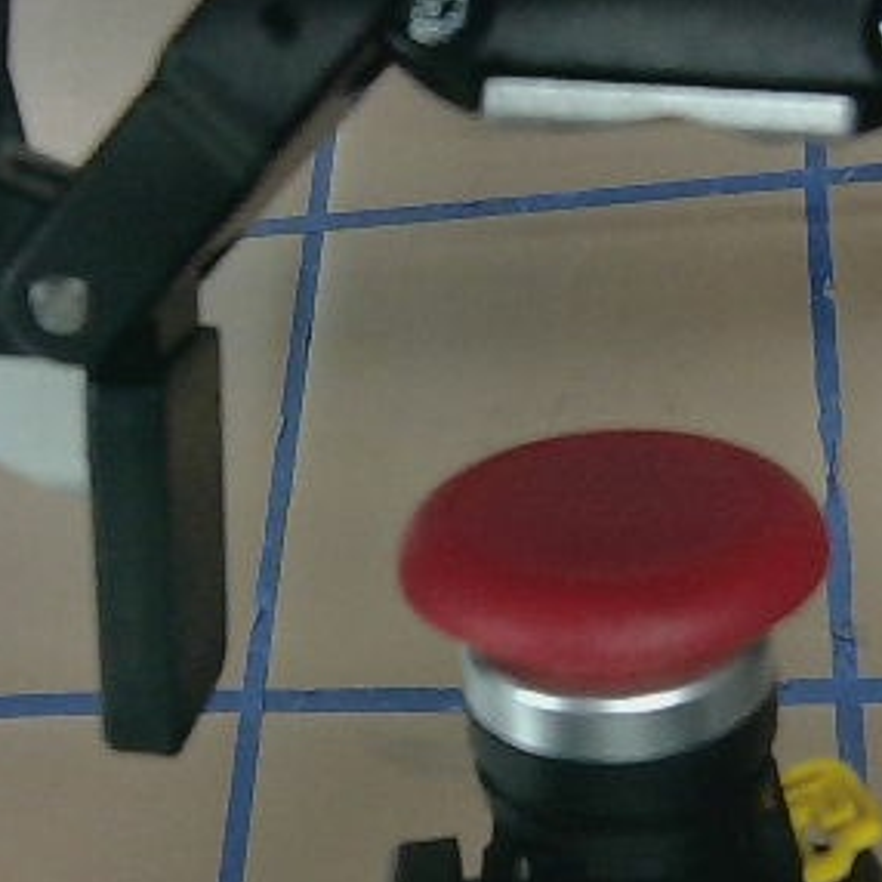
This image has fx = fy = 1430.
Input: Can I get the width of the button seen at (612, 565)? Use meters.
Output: Just about 0.039 meters.
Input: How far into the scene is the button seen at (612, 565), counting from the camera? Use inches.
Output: 5.0 inches from the camera.
